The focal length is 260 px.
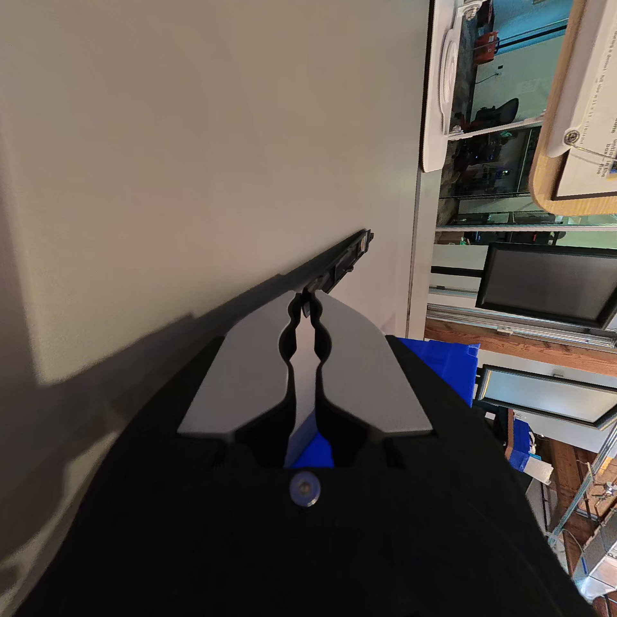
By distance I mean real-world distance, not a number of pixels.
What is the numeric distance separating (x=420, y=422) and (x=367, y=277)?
0.645 feet

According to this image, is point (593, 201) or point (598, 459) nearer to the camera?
point (593, 201)

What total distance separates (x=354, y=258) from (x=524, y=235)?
5021mm

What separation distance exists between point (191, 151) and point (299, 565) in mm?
115

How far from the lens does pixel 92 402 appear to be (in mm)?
79

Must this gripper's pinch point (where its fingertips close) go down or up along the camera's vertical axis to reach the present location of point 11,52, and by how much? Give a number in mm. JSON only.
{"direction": "up", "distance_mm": 49}

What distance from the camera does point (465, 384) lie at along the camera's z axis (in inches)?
9.28

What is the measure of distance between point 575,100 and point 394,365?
0.33 metres

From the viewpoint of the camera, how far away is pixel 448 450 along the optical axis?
60mm

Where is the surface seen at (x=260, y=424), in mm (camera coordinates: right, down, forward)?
(-12, 30, 67)

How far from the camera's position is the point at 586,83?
226 millimetres

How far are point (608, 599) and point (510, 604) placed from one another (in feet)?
22.50

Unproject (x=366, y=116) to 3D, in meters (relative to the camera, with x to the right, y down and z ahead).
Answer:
(0.043, -0.143, 0.193)

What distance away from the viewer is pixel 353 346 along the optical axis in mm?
91

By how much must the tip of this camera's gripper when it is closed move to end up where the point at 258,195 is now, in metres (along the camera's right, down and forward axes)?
(-0.022, -0.046, -0.025)

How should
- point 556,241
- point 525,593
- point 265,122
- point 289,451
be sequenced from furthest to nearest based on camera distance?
point 556,241 → point 289,451 → point 265,122 → point 525,593

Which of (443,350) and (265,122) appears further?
(443,350)

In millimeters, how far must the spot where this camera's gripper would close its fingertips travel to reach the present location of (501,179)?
6538

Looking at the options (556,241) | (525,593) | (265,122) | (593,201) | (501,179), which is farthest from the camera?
(501,179)

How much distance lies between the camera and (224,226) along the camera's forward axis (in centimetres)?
10.8

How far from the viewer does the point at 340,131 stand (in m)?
0.17

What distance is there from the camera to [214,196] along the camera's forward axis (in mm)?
101

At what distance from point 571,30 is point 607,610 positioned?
265.83 inches

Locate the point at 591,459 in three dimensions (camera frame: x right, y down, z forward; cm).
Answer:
(516.7, 276.1, 472.7)

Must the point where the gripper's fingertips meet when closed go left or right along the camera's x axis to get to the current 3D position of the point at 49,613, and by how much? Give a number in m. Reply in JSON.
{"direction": "left", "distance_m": 0.038}

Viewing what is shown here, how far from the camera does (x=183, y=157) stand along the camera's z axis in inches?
3.51

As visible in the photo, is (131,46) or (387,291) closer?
(131,46)
